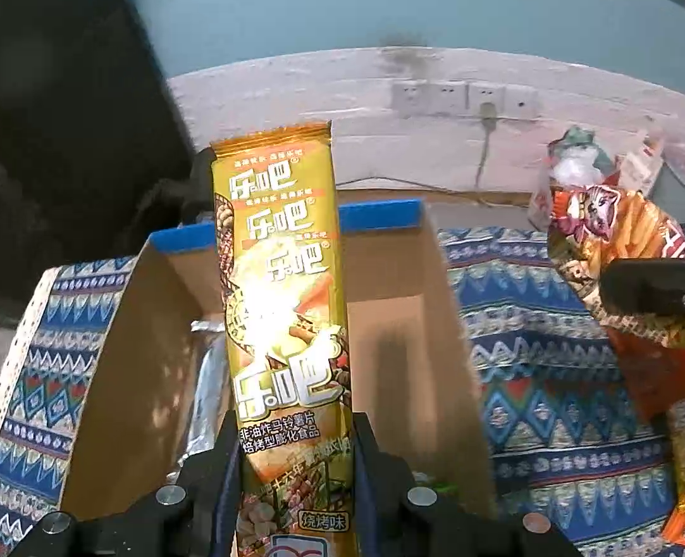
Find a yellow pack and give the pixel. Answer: (283, 300)
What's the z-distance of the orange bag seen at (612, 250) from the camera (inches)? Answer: 4.6 inches.
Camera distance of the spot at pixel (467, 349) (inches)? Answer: 7.5 inches.
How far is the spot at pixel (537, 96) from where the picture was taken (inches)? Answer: 28.8 inches.
